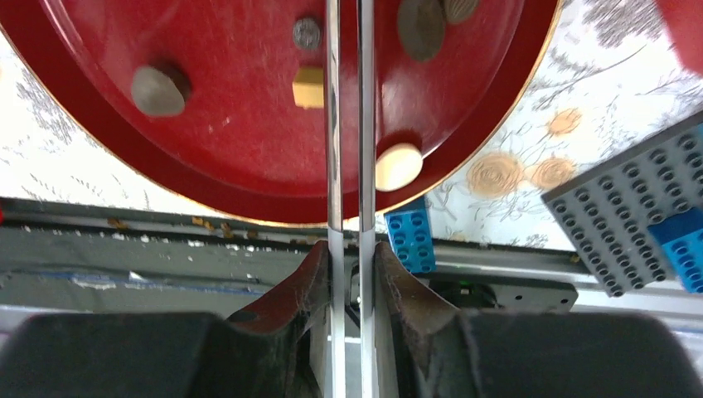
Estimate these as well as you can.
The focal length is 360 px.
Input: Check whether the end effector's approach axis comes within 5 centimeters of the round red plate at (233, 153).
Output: No.
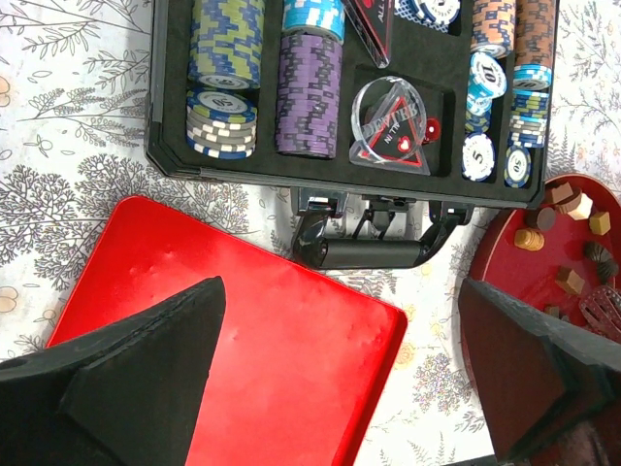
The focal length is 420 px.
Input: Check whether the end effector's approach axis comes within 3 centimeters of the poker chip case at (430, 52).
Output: No.
